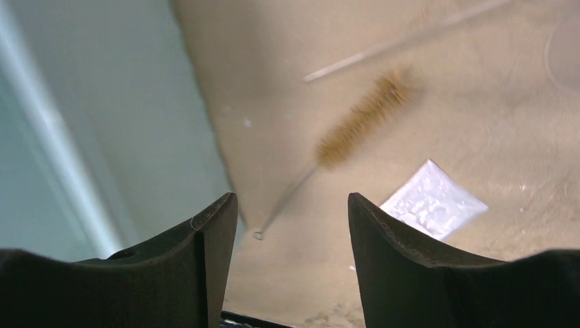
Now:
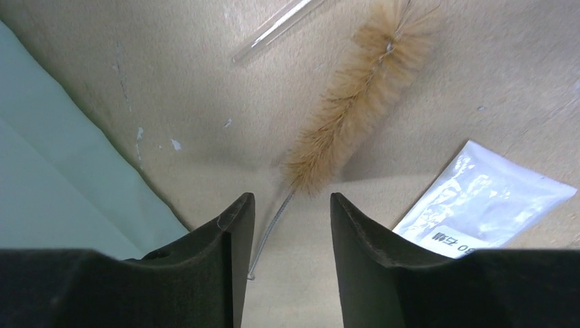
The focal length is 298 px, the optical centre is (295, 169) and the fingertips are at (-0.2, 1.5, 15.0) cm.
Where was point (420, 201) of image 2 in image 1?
[394, 196]
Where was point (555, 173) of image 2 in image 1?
[476, 193]
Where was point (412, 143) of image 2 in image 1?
[396, 154]
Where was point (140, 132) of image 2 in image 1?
[227, 109]
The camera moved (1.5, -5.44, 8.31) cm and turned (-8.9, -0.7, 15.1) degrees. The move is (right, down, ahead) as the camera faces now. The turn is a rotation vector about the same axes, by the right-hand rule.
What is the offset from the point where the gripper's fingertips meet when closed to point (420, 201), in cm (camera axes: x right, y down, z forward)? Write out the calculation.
In image 1: (394, 196)
Lens distortion: small
Without the rotation = (394, 196) rotated by (8.9, 0.7, -15.1) degrees = (396, 123)
Parallax in y = 123 − 201 = -78 px
Pixels from centre = 123 − 169 = -46 px
Depth = (focal length × move down − pixels from centre × move ahead) / parallax = (298 × (-5.44) − (-46) × 8.31) / (-78) = (-1621.12 − (-382.26)) / (-78) = -1238.86 / (-78) = 15.9 cm
Right of the camera = (x − centre x) × depth / focal length = (420 − 295) × 15.9 / 298 = 6.7 cm
Down from the camera = (y − centre y) × depth / focal length = (201 − 169) × 15.9 / 298 = 1.7 cm
From the fingertips = (right, down, depth) − fingertips = (6.7, 1.7, 15.9) − (-0.2, 1.5, 15.0) = (6.9, 0.2, 0.9) cm
Is that point where the fingertips would close? no
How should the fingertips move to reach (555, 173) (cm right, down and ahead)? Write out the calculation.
In image 1: (476, 193)
Lens distortion: small
Without the rotation = (476, 193) rotated by (8.9, 0.7, -15.1) degrees = (477, 98)
Parallax in x = 477 − 555 = -78 px
Pixels from centre = 477 − 295 = 182 px
Depth = (focal length × move right − pixels from centre × move ahead) / parallax = (298 × 1.5 − 182 × 8.31) / (-78) = (447 − 1512.42) / (-78) = -1065.42 / (-78) = 13.7 cm
Right of the camera ≈ 12.2 cm
Down from the camera ≈ 0.2 cm
From the fingertips = (right, down, depth) − fingertips = (12.2, 0.2, 13.7) − (-0.2, 1.5, 15.0) = (12.4, -1.3, -1.3) cm
Is that point where the fingertips would close? no
